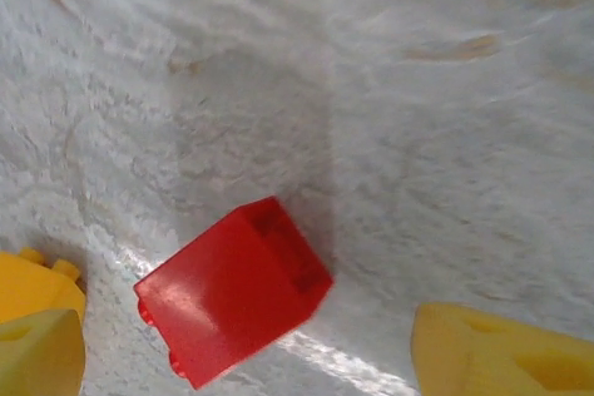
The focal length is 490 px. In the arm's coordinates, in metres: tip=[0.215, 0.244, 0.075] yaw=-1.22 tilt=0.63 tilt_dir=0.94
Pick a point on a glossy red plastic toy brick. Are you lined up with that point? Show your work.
Glossy red plastic toy brick: pixel (234, 287)
Going straight down, the gripper lands at: (285, 300)
Offset right in the image ≈ -0.012 m
Offset up in the image ≈ 0.002 m
Image right, in the arm's axes = (cos(yaw), sin(yaw)) = (cos(-1.22), sin(-1.22)) = (0.344, -0.939)
Image up, in the arm's axes = (-sin(yaw), cos(yaw)) = (0.939, 0.344)
Move = offset right · image right + offset up · image up = -0.012 · (0.344, -0.939) + 0.002 · (0.939, 0.344) = (-0.002, 0.012) m
Goal = tip + move = (0.215, 0.244) + (-0.002, 0.012) = (0.213, 0.256) m
Distance to move = √((-0.002)² + 0.012²) = 0.012 m
Lined up (within 0.02 m)? 0.012 < 0.02, so yes
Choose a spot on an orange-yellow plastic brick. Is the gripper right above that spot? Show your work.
Orange-yellow plastic brick: pixel (15, 292)
Going straight down, the gripper lands at: (285, 300)
Offset right in the image ≈ -0.094 m
Offset up in the image ≈ -0.007 m
Image right, in the arm's axes = (cos(yaw), sin(yaw)) = (cos(-1.22), sin(-1.22)) = (0.344, -0.939)
Image up, in the arm's axes = (-sin(yaw), cos(yaw)) = (0.939, 0.344)
Move = offset right · image right + offset up · image up = -0.094 · (0.344, -0.939) + (-0.007) · (0.939, 0.344) = (-0.039, 0.086) m
Goal = tip + move = (0.215, 0.244) + (-0.039, 0.086) = (0.176, 0.330) m
Distance to move = √((-0.039)² + 0.086²) = 0.094 m
Lined up (within 0.02 m)? 0.094 ≥ 0.02, so no
